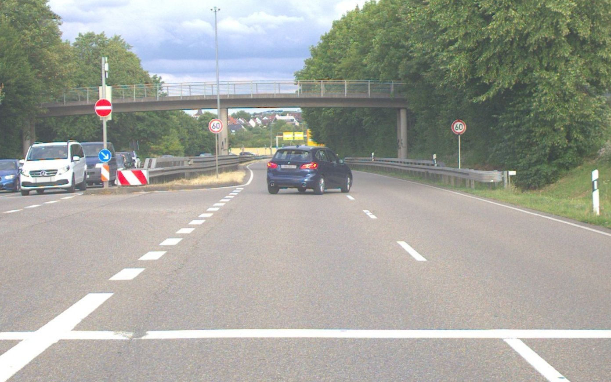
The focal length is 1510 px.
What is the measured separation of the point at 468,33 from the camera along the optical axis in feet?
178

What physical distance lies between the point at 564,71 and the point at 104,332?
4250 cm

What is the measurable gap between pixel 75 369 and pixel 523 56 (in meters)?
45.3

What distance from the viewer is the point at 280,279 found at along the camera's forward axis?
17.1m

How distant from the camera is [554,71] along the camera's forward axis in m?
52.7

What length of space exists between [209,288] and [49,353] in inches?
200

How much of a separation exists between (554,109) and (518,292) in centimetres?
3826

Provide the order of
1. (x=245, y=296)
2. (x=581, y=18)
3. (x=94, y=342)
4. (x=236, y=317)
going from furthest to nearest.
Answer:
1. (x=581, y=18)
2. (x=245, y=296)
3. (x=236, y=317)
4. (x=94, y=342)

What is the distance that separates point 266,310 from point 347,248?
27.5 feet

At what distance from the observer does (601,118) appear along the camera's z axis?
5273 centimetres

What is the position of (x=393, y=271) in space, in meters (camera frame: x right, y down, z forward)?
(1.06, 0.96, 18.23)

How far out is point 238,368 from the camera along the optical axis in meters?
10.1

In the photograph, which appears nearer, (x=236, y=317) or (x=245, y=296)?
(x=236, y=317)

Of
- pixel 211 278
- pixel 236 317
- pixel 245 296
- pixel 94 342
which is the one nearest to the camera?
pixel 94 342

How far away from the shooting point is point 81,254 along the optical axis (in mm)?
21136

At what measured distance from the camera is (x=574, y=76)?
5311 cm

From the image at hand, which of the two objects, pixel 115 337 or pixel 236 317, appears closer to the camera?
pixel 115 337

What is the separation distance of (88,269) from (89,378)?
890 cm

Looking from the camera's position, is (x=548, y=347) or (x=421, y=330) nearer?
(x=548, y=347)

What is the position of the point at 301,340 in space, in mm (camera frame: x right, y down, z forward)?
(-30, 1146, 11666)

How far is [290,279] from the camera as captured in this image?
1705cm

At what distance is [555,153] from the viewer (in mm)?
54366

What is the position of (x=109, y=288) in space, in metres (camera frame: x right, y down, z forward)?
(-2.10, 1.03, 16.14)
